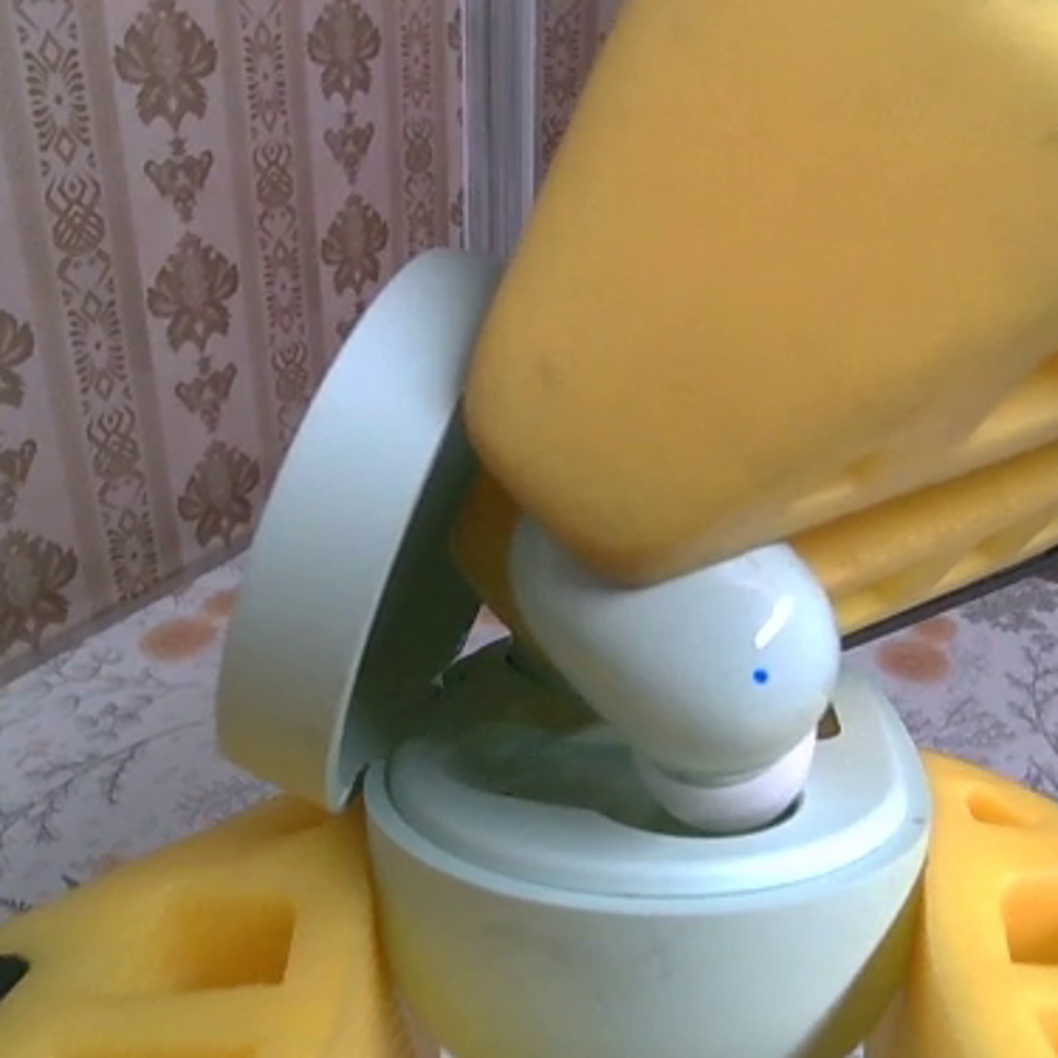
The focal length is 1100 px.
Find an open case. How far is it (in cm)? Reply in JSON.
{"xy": [647, 887], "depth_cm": 6.0}
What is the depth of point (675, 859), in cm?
6.0
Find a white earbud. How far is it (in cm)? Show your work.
Location: (672, 689)
Endpoints: (556, 669), (831, 697)
Apparent size = sqrt((831 - 556)**2 + (697 - 669)**2) = 276 px
True size ~ 1.6 cm
Distance = focal length * true size / apparent size = 1100 * 1.6 / 276 = 6.4 cm
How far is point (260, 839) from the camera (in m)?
0.072
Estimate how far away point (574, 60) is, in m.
0.825
